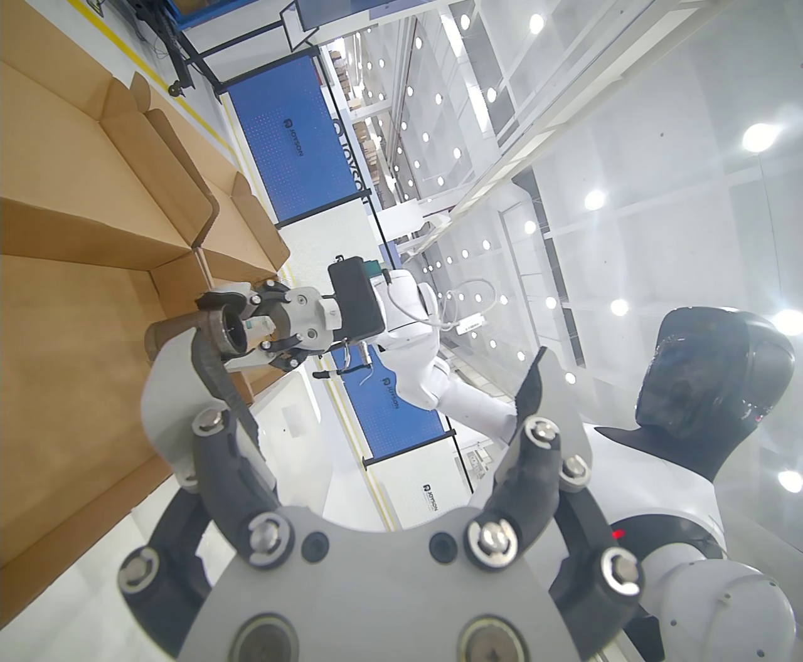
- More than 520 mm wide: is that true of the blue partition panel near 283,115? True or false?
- True.
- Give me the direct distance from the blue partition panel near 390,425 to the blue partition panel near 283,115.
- Approx. 4275 mm.
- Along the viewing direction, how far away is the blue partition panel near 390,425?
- Approx. 3678 mm.
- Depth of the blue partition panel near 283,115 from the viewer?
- Approx. 3872 mm.
